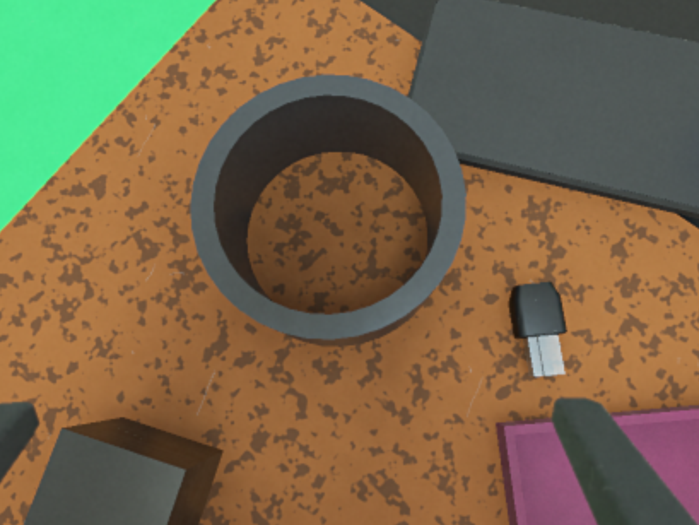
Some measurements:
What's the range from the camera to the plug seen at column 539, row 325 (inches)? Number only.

7.9

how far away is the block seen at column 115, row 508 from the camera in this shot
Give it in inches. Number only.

6.5

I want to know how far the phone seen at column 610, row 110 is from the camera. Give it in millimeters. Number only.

221

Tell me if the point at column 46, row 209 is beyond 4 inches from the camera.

yes

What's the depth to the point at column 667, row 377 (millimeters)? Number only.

206

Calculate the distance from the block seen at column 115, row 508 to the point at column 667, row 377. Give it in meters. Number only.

0.203

